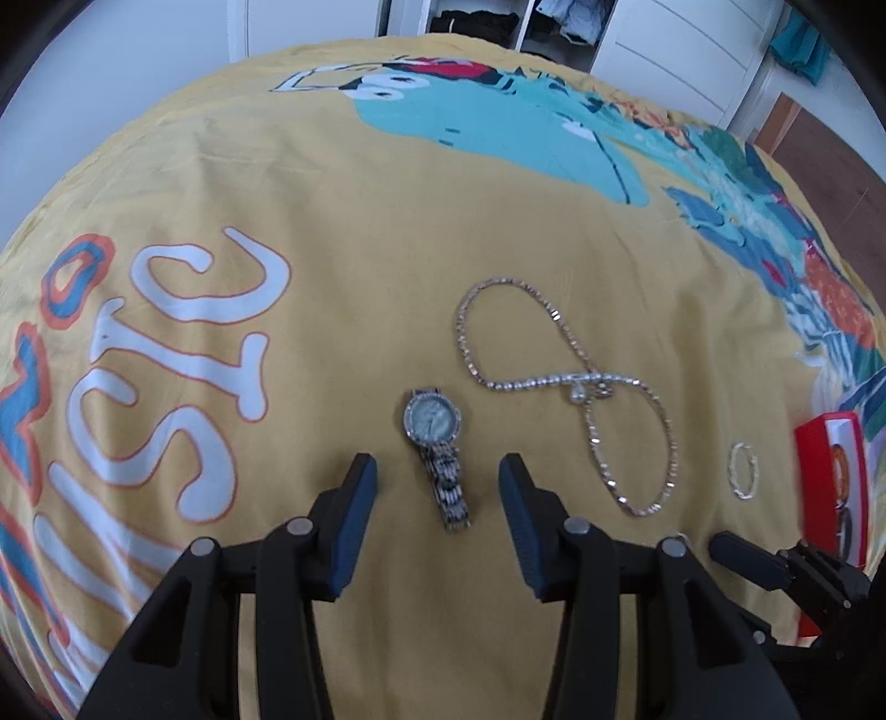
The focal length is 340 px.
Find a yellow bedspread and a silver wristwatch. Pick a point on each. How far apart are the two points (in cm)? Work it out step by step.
Yellow bedspread: at (388, 233), depth ≈ 17.3 cm
Silver wristwatch: at (438, 449), depth ≈ 12.6 cm
Gap across the image ≈ 10.8 cm
Depth gap = 17.3 - 12.6 = 4.7 cm
Straight-line distance = √(gap across the image² + depth gap²) = √(10.8² + 4.7²) = 11.8 cm
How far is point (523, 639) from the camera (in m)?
0.095
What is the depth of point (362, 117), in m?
0.244
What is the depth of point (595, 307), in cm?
17.2
